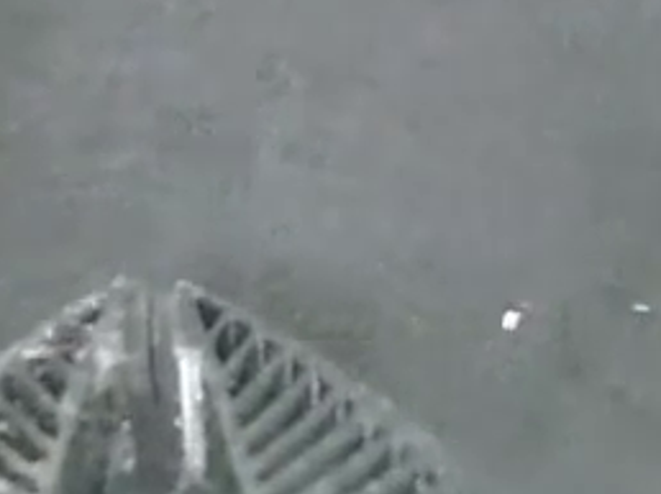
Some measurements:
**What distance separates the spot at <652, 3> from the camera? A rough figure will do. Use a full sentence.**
From where the picture was taken, the spot at <652, 3> is about 7 in away.

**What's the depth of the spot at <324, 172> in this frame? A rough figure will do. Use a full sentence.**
The distance between the camera and the spot at <324, 172> comes out to 6 in.

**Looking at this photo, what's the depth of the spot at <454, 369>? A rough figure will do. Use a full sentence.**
The depth of the spot at <454, 369> is 6 in.

